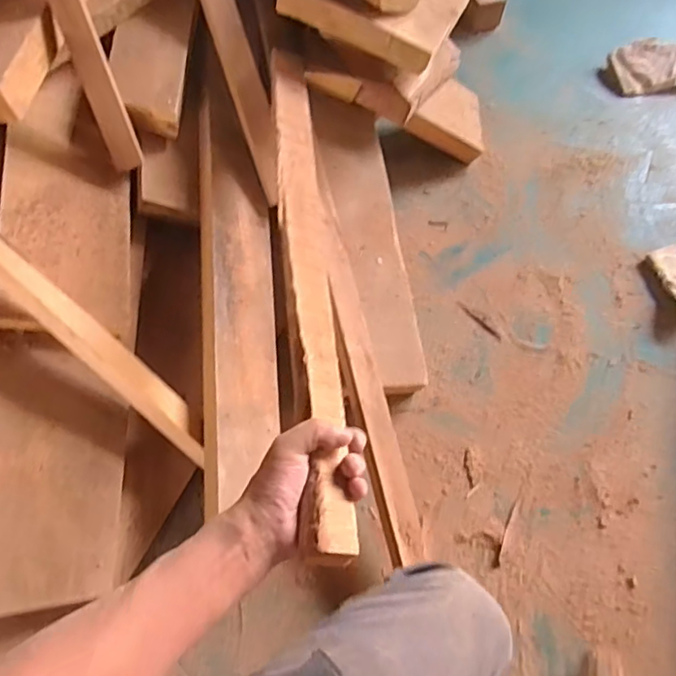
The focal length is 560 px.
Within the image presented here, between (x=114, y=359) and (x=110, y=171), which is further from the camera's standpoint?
(x=110, y=171)

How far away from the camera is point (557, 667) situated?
29.43 inches

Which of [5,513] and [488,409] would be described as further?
[488,409]

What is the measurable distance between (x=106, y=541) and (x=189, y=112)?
678mm

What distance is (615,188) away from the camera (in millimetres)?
1158

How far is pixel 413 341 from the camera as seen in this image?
0.893 metres

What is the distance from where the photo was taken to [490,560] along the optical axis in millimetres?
802

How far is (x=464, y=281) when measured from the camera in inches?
40.35

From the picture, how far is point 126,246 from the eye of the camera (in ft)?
2.709

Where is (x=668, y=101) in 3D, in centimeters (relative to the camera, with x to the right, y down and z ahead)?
(73.7, -53.0, 129.5)

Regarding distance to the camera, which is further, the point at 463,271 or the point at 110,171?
the point at 463,271

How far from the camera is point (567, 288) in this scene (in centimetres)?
102.6

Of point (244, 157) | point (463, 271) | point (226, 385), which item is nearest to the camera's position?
point (226, 385)

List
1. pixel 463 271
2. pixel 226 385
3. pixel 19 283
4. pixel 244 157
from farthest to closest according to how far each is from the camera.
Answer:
pixel 463 271 > pixel 244 157 > pixel 226 385 > pixel 19 283

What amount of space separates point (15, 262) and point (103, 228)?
6.72 inches

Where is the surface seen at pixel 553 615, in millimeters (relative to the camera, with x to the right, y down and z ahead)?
(292, 377, 777)

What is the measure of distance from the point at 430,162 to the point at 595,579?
79.2 centimetres

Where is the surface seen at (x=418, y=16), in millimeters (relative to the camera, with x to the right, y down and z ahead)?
(127, -512, 906)

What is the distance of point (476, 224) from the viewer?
108.9 centimetres

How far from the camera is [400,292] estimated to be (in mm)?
918

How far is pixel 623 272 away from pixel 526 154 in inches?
12.60

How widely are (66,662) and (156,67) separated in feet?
2.638

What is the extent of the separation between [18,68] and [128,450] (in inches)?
20.37
